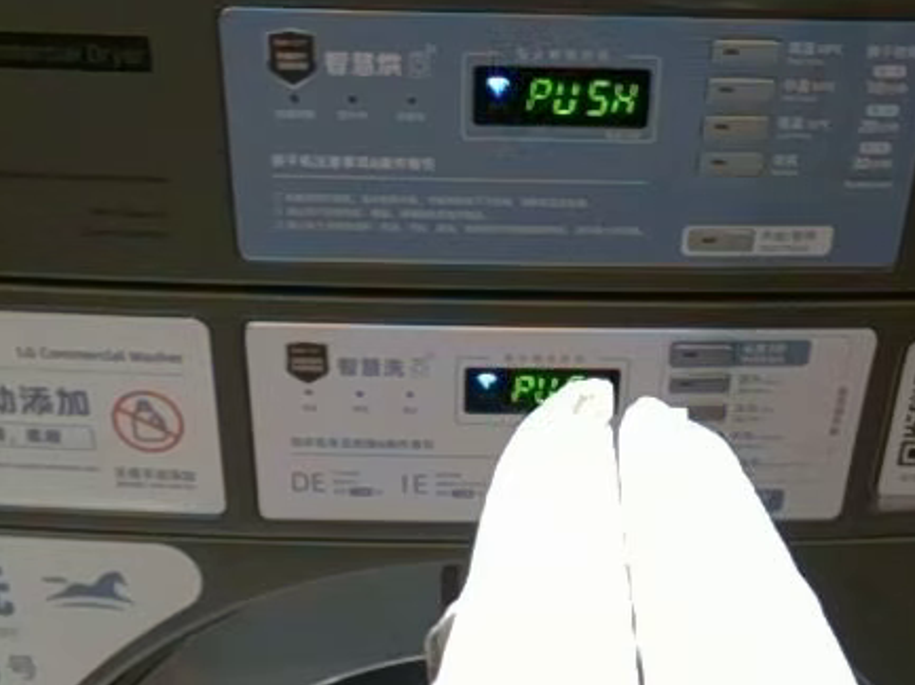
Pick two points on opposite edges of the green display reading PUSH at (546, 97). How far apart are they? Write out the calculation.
Actual span ≈ 7.0 cm
Endpoints: (472, 97), (649, 97)
Apparent span = 649 - 472 = 177 px
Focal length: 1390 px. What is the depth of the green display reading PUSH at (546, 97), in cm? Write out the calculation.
Depth = focal length * actual span / apparent span = 1390 * 7.0 / 177 = 55.0 cm
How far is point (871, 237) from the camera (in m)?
0.591
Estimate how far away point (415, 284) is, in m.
0.595
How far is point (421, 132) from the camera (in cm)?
55.6
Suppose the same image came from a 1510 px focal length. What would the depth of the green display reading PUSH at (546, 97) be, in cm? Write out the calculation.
Depth = focal length * actual span / apparent span = 1510 * 7.0 / 177 = 59.7 cm
